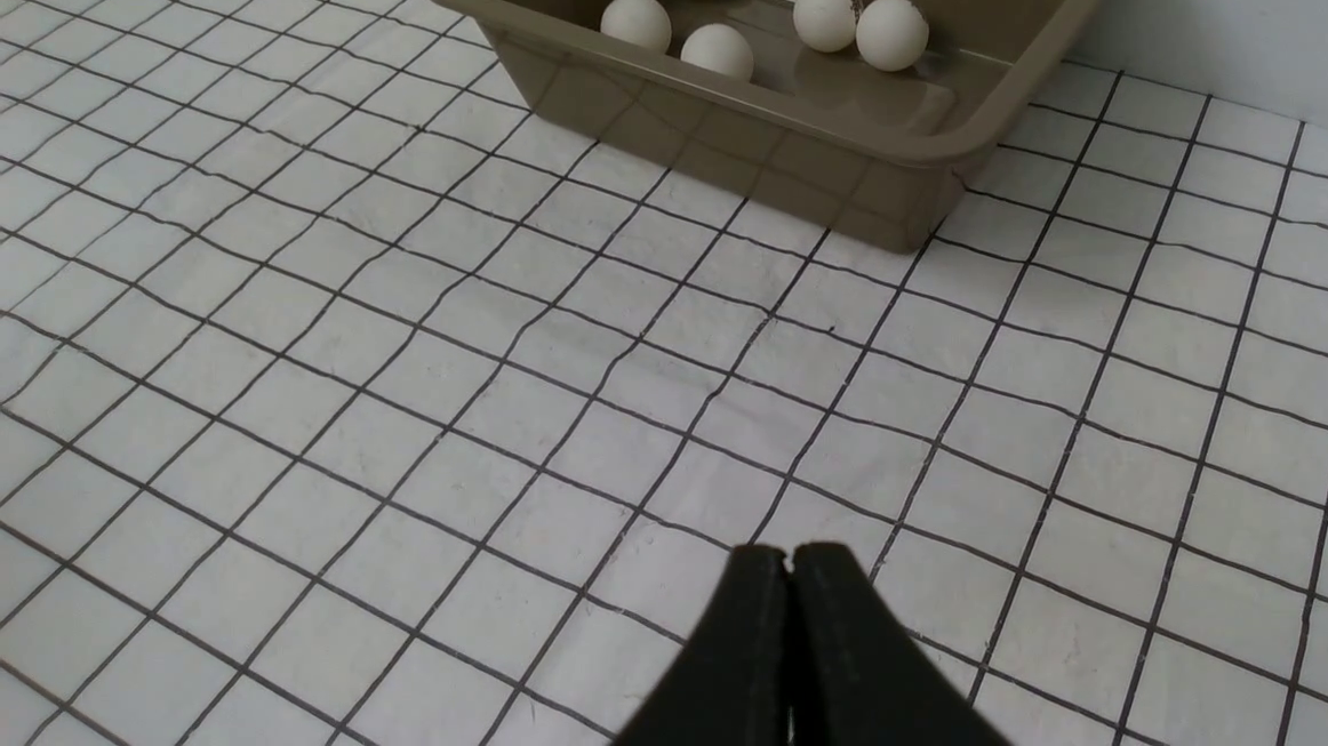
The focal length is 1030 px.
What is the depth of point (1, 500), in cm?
44.5
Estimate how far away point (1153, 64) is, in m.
0.58
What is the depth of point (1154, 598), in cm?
38.5
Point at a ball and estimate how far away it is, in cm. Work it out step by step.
Location: (830, 5)
Endpoints: (795, 5), (858, 22)
Size in the image = sqrt((858 - 795)^2 + (22 - 5)^2) = 65 px
Real size: about 3.8 cm
Distance = focal length * real size / size in the image = 1030 * 3.8 / 65 = 60.2 cm
